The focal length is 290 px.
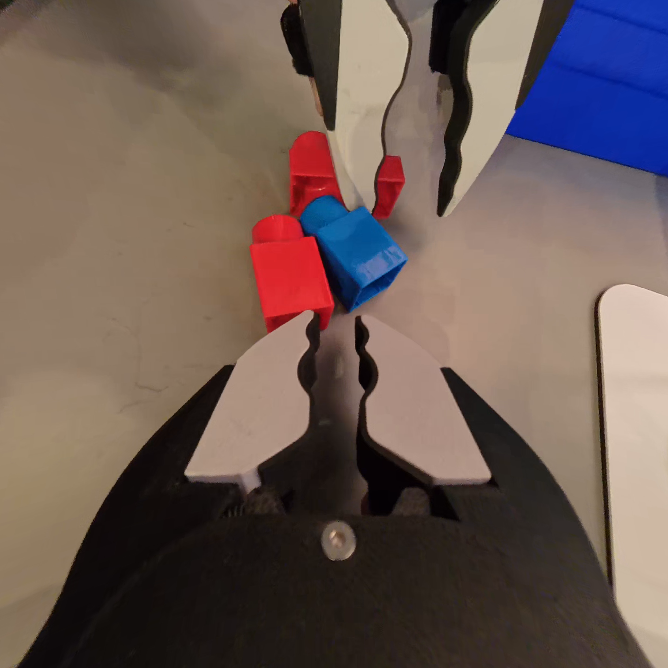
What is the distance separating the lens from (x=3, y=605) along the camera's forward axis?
0.362ft

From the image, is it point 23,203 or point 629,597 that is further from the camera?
point 23,203

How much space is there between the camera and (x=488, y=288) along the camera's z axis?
0.186 meters

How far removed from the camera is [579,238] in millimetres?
211

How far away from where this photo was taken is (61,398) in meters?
0.134

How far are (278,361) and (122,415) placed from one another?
9.2 cm

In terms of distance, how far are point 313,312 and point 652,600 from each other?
210mm

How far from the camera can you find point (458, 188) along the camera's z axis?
0.156 m

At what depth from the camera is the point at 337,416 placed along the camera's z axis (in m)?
0.149

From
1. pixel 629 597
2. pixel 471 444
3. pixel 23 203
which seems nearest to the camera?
pixel 471 444

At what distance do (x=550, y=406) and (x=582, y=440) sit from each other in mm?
24

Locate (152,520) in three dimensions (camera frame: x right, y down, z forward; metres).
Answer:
(-0.035, 0.036, 0.057)

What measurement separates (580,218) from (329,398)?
231mm

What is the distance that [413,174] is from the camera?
8.19 inches

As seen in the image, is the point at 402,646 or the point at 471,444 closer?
the point at 402,646

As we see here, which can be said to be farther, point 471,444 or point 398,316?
point 398,316

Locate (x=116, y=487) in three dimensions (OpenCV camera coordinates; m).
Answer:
(-0.046, 0.032, 0.063)

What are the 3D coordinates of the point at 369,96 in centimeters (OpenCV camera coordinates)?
(1.4, -9.5, 11.8)

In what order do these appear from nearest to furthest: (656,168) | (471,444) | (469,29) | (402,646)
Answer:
(402,646)
(471,444)
(469,29)
(656,168)

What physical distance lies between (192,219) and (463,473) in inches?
7.17

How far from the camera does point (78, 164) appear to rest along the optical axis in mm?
173

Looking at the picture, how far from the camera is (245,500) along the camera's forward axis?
0.064m

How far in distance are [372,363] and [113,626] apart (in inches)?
3.04
